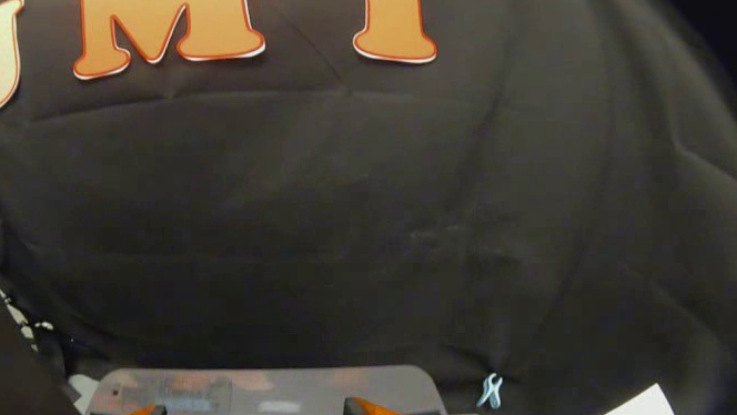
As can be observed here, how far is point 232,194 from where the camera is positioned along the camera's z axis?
2.302 feet

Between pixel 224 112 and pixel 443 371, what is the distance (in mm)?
1060

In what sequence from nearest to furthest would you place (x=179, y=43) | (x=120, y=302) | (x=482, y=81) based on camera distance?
(x=179, y=43)
(x=482, y=81)
(x=120, y=302)

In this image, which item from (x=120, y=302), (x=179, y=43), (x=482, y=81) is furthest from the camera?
(x=120, y=302)

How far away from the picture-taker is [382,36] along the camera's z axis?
24.69 inches

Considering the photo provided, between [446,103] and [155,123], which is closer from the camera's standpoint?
[155,123]

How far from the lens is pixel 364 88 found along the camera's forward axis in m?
0.662

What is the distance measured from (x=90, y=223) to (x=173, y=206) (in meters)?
0.245

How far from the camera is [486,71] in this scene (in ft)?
2.287

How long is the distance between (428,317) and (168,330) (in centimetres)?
75.3

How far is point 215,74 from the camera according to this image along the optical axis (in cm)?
58.8

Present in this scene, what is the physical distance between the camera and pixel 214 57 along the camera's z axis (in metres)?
0.571

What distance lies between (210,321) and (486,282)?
76.3cm

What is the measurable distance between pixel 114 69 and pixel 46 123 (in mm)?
231

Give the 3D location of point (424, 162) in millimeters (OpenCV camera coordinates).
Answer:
(120, -108, 752)

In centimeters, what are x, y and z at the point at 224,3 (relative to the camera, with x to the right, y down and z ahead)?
(-21.0, -43.8, 52.6)

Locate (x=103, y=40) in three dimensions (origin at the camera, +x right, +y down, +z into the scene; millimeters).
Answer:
(-454, -409, 497)

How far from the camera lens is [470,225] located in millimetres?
851

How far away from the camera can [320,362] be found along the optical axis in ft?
3.221

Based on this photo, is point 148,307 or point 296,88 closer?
point 296,88

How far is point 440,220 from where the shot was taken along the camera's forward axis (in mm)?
822

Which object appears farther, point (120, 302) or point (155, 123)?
point (120, 302)

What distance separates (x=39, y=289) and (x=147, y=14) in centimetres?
105.7
